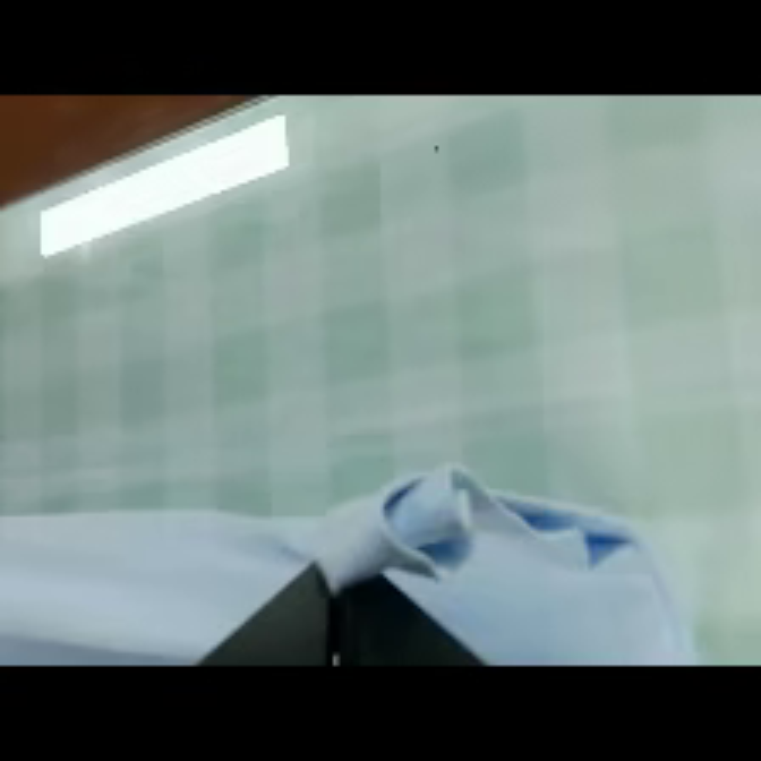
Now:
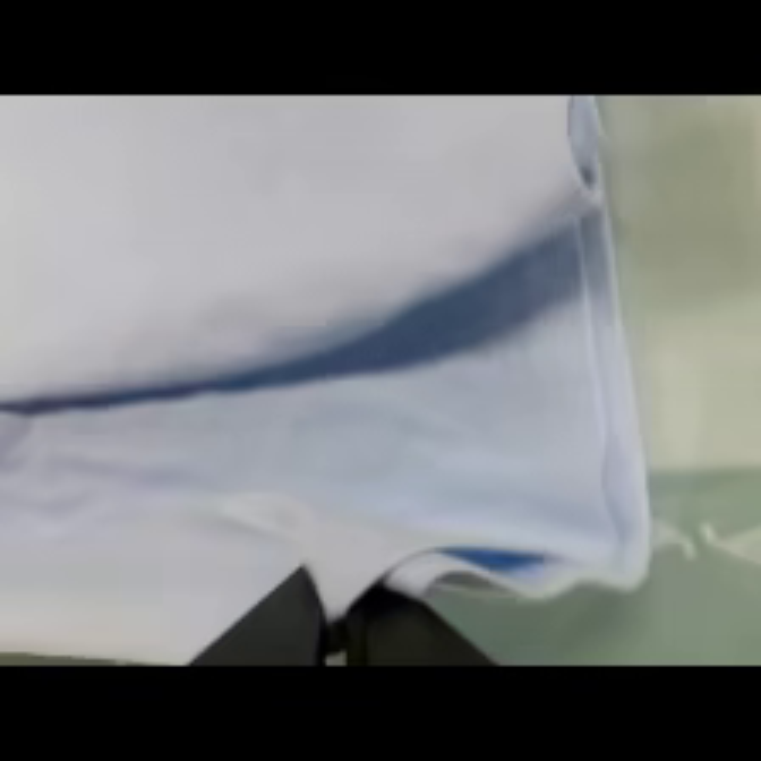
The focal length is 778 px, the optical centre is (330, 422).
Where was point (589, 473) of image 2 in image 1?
out of view
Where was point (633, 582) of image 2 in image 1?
out of view
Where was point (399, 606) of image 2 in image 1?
on the gripper
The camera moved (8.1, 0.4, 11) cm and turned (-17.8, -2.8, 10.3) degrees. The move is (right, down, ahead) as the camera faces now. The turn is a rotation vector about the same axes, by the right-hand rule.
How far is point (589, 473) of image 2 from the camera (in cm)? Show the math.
Same point in image 1: out of view, so can't triangulate
Estimated depth: about 24.0 cm
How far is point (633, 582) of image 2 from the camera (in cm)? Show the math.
Same point in image 1: out of view, so can't triangulate
Estimated depth: about 23.9 cm
